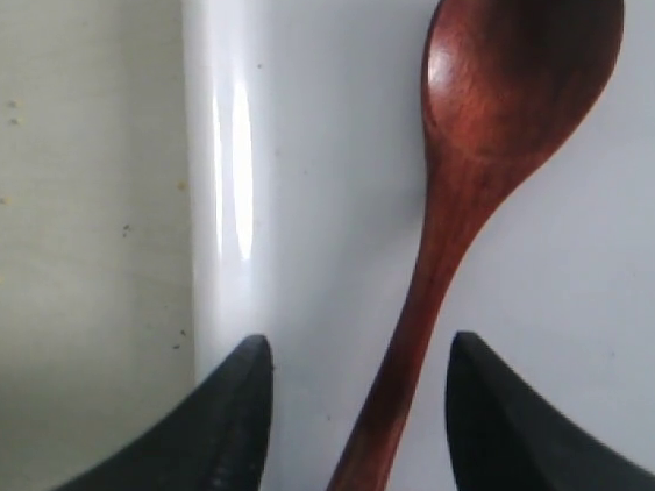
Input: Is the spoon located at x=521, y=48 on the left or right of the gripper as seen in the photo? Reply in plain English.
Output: The spoon located at x=521, y=48 lies to the gripper's right.
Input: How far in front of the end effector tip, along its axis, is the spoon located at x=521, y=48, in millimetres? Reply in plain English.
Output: The spoon located at x=521, y=48 lies ahead of the gripper tips, along the gripper axis, by 40mm.
